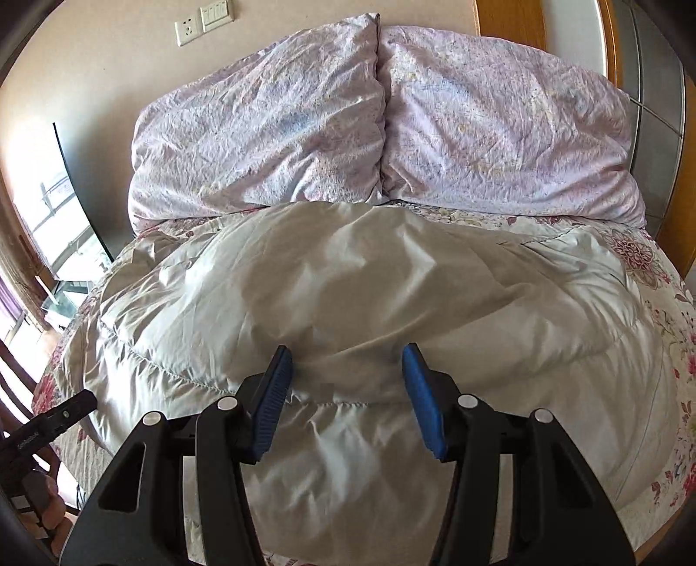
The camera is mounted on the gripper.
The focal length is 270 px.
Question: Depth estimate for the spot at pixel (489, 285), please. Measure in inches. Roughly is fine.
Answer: 6

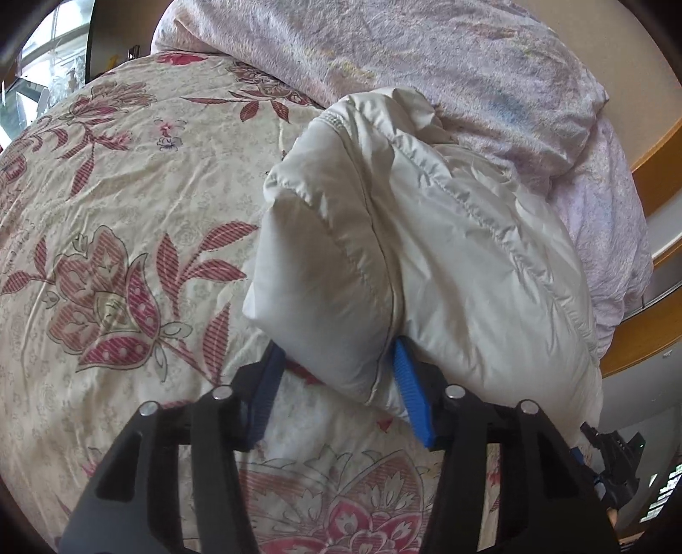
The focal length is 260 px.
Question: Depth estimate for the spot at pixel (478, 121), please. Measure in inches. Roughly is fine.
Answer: 9

